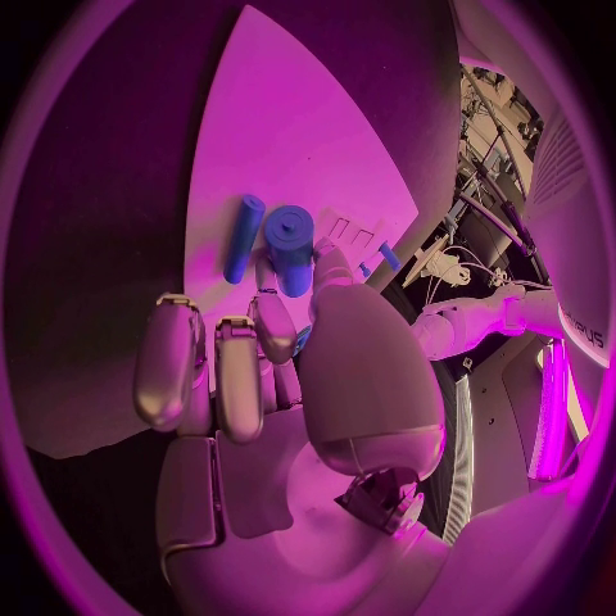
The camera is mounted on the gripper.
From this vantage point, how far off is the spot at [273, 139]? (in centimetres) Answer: 7.5cm
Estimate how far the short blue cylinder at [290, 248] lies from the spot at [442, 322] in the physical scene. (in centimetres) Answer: 41.1cm
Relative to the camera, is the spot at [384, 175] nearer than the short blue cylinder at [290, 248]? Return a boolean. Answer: false
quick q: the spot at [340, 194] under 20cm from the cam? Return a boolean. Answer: true
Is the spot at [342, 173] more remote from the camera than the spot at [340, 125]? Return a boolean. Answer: true
